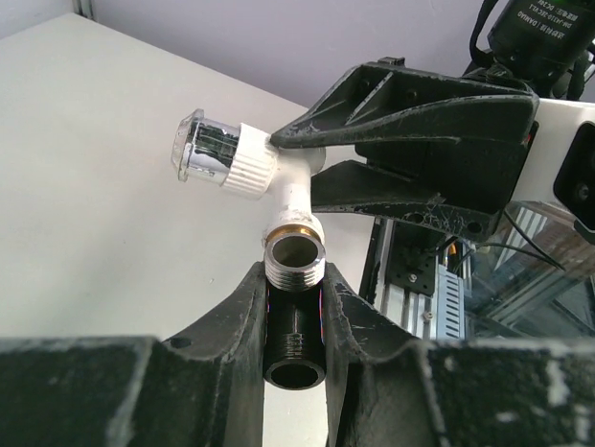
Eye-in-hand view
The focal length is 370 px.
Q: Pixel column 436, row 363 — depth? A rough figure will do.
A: 4 cm
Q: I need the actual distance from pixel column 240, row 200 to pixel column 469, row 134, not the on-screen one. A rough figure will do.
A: 40 cm
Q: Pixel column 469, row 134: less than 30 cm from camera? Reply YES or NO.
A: YES
